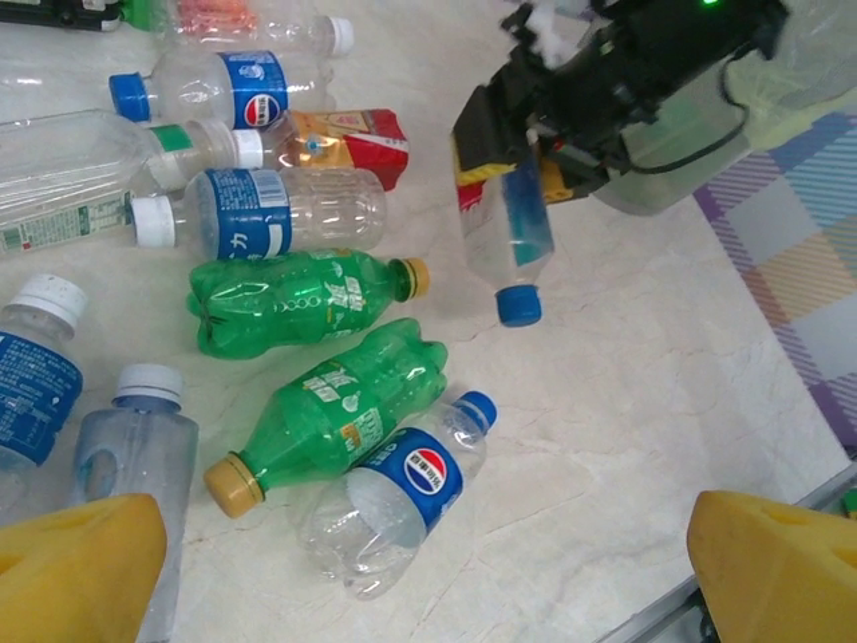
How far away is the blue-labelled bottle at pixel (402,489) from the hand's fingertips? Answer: 20.2 centimetres
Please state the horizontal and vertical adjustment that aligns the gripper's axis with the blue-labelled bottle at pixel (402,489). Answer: left: 1.0 centimetres, then down: 13.5 centimetres
